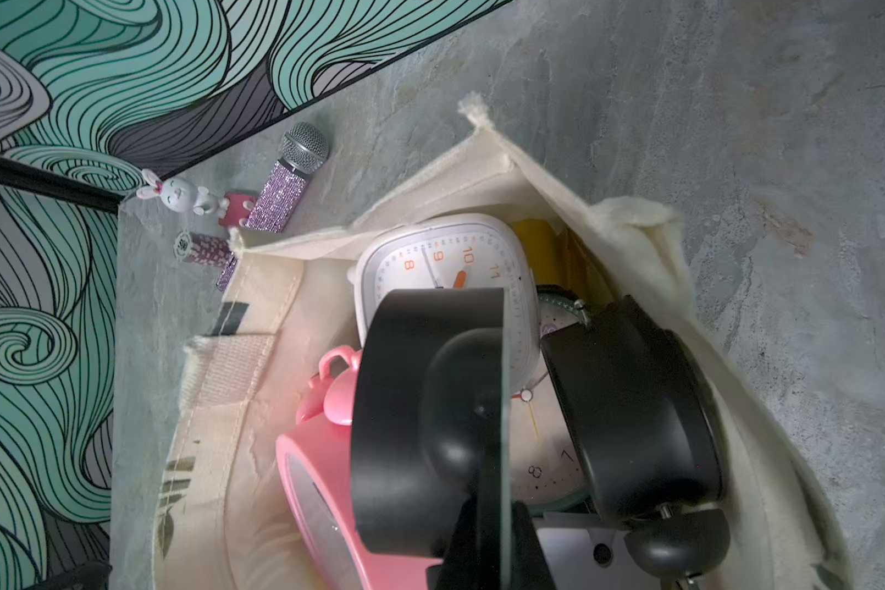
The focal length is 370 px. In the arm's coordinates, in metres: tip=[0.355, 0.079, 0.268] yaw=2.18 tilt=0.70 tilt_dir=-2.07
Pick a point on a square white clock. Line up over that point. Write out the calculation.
Square white clock: at (440, 259)
Spot straight below the gripper: (589, 413)
Gap right in the picture ≈ -0.053 m
Gap up in the picture ≈ 0.088 m
Picture right, in the arm's axes = (cos(yaw), sin(yaw)) = (cos(2.18), sin(2.18)) = (-0.572, 0.820)
Picture up, in the arm's axes = (-sin(yaw), cos(yaw)) = (-0.820, -0.572)
Move = gap right × picture right + gap up × picture up = -0.053 × (-0.572, 0.820) + 0.088 × (-0.820, -0.572) = (-0.042, -0.094) m
Goal = tip + move = (0.355, 0.079) + (-0.042, -0.094) = (0.313, -0.015) m
Length of the move = √((-0.042)² + (-0.094)²) = 0.103 m
Lined up before moving (within 0.02 m)? 0.103 ≥ 0.02, so no
